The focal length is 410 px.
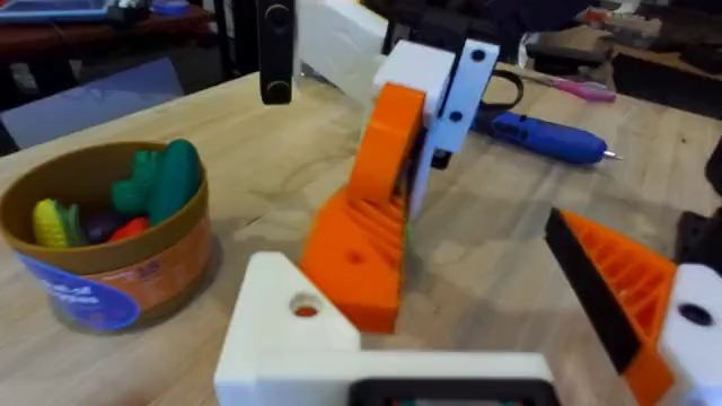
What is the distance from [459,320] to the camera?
0.352m

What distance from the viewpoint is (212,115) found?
61.8 centimetres

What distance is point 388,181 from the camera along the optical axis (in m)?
0.154

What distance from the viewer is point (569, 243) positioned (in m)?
0.153

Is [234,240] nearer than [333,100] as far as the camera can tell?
Yes

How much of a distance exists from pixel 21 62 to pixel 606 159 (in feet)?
4.873

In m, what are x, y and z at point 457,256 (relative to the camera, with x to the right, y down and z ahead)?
(0.101, 0.050, 0.415)

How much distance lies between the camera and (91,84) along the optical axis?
1.348 meters

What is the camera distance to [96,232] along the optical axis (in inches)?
13.14

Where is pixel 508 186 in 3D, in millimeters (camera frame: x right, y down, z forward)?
(192, -26, 524)

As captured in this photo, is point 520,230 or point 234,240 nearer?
point 234,240

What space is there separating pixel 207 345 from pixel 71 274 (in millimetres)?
106

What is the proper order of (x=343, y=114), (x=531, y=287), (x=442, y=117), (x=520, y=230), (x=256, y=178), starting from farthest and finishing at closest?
1. (x=343, y=114)
2. (x=256, y=178)
3. (x=520, y=230)
4. (x=531, y=287)
5. (x=442, y=117)

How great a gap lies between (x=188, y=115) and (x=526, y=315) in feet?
1.727

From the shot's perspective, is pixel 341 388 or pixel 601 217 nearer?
pixel 341 388

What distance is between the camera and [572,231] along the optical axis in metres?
0.152

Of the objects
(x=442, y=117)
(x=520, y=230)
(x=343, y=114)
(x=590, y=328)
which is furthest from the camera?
(x=343, y=114)

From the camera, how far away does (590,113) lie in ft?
2.409

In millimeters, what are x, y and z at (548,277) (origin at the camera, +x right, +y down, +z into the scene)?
(187, 69, 401)

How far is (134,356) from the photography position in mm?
304

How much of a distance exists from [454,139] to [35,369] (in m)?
0.331

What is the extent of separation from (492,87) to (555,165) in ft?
0.920

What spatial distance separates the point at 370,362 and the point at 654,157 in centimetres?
70.3
